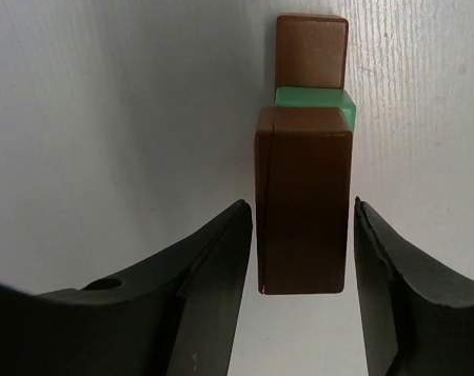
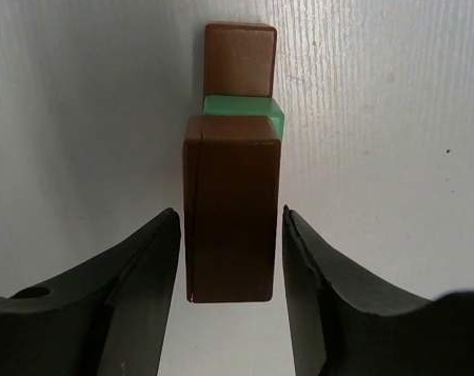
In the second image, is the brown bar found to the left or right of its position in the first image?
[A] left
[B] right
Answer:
[A] left
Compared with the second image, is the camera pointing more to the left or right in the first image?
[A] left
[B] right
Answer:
[A] left
